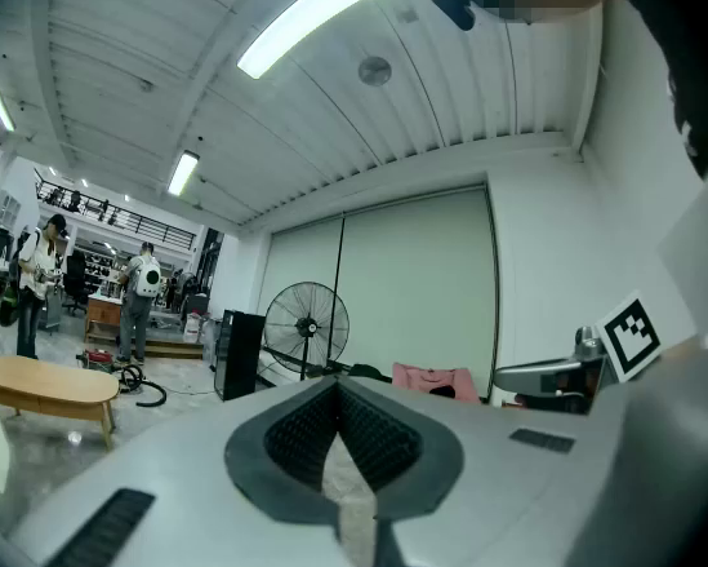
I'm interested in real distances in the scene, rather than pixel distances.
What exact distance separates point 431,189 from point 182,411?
3532mm

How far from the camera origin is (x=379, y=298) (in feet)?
7.219

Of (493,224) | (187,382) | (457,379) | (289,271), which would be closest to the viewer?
(457,379)

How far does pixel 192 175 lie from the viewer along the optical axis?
2223mm

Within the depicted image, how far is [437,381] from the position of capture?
1436 millimetres

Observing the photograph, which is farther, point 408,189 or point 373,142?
point 408,189

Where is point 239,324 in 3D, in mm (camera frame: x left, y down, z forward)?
(1313, 486, 2001)

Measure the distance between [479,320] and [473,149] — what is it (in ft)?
5.525

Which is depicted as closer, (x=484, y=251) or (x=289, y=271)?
(x=484, y=251)

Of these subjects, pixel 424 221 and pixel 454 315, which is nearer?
pixel 454 315

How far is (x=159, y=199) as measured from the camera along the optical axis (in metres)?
2.604

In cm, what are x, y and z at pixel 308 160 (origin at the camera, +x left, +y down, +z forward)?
(53.5, -152.1, 212.1)

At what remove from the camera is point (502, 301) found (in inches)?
55.37

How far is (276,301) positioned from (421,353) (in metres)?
1.447

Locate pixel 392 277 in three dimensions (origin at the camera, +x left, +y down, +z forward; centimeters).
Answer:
(-43.3, -7.1, 216.7)

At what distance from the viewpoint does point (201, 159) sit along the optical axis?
193.5cm

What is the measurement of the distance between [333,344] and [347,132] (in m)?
2.125

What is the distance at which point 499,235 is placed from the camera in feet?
4.798

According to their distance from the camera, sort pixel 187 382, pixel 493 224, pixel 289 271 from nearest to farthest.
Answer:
pixel 493 224 → pixel 187 382 → pixel 289 271

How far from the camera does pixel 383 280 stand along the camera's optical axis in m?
2.214

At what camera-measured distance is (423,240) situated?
6.697ft

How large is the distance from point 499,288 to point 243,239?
15.418 feet

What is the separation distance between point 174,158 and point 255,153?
1.348 m
